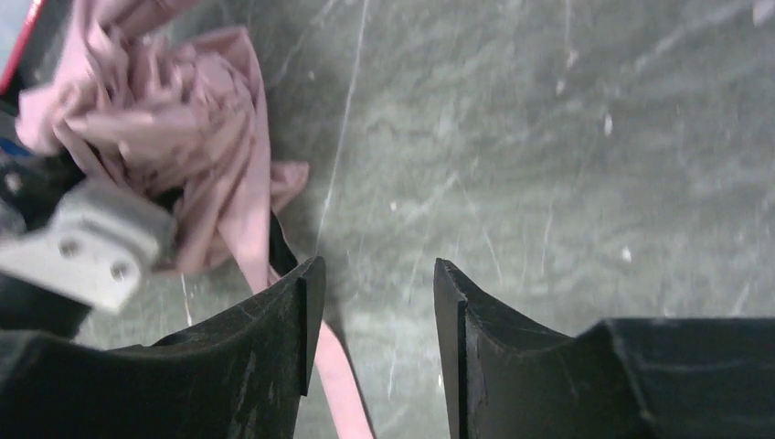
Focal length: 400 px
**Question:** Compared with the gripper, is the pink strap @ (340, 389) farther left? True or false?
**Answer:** True.

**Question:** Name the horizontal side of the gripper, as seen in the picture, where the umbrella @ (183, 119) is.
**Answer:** left

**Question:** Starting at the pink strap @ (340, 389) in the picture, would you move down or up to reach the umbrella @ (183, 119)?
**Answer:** up

